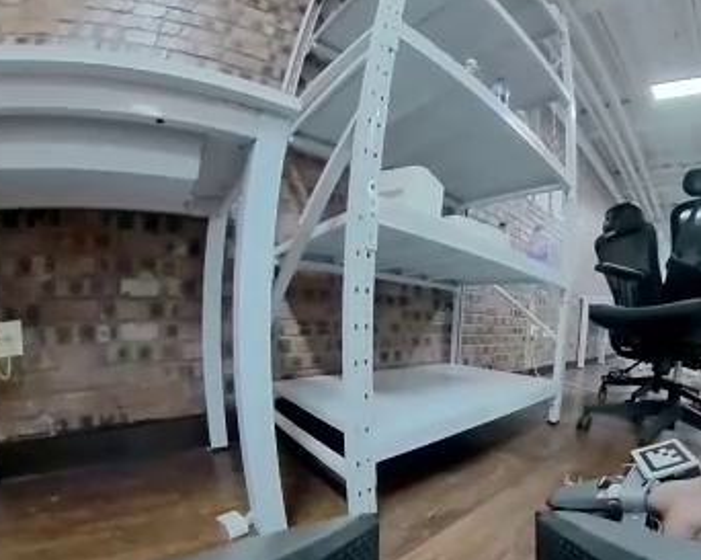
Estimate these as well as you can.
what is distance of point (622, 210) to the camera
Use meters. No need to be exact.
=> 1.26 m
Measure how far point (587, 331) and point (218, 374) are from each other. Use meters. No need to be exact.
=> 3.42 m
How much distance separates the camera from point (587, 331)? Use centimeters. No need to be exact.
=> 267 cm
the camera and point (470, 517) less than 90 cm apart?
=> Yep
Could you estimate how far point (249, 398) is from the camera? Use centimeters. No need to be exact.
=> 48 cm
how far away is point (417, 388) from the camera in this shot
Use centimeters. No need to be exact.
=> 92 cm
